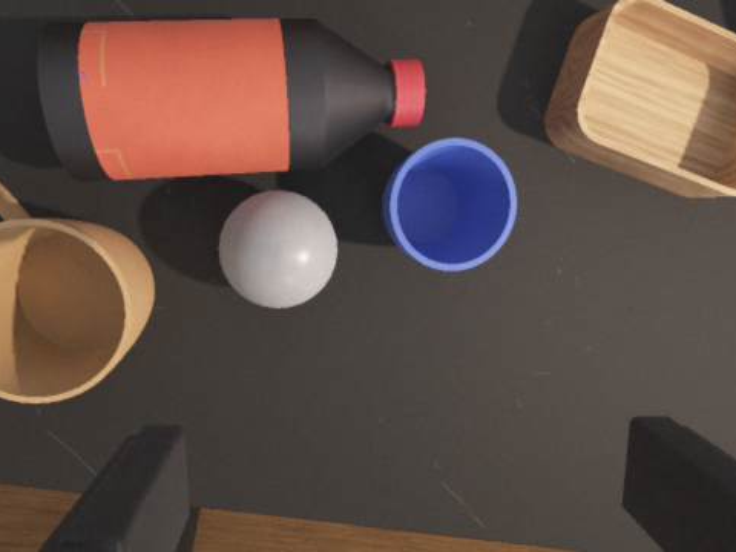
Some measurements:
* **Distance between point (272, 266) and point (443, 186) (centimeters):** 11.5cm
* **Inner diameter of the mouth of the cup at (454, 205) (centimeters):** 5.5cm
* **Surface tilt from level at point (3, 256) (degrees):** 86 deg
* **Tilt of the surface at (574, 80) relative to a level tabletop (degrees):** 90 deg
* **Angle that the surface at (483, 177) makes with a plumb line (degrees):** 7 deg
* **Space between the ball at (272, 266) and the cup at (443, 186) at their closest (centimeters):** 2.6cm
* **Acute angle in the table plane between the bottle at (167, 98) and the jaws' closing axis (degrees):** 3 deg
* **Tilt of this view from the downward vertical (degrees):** 14 deg
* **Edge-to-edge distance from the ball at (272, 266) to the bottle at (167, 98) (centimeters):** 0.9cm
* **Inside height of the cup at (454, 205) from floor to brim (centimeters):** 4.6cm
